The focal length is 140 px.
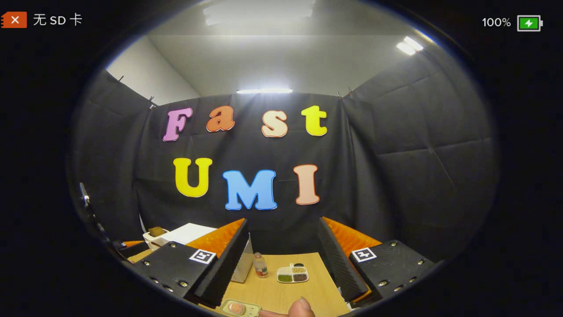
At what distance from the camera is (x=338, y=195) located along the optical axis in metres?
0.81

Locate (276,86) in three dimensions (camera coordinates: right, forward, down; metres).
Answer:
(-0.123, 2.457, -1.702)

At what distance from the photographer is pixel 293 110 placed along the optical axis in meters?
0.98

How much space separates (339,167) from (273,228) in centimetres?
59.9

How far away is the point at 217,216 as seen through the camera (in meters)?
0.75

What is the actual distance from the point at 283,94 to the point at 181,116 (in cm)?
86.4

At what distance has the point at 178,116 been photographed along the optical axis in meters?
0.85

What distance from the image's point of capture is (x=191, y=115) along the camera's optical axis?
0.88m

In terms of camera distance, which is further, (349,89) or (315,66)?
(315,66)

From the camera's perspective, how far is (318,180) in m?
0.84

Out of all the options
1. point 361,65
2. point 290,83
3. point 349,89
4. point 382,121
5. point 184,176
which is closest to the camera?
point 382,121

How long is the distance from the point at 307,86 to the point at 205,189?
8.788 feet

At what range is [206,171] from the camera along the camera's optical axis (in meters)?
0.81

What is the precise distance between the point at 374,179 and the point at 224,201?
2.904 feet

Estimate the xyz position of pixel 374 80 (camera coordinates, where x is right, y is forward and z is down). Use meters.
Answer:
(0.633, 0.656, -0.629)

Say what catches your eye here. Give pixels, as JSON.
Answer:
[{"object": "small clear bottle", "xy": [261, 266]}]

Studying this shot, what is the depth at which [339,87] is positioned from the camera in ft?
7.50

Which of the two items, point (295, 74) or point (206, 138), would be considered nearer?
point (206, 138)
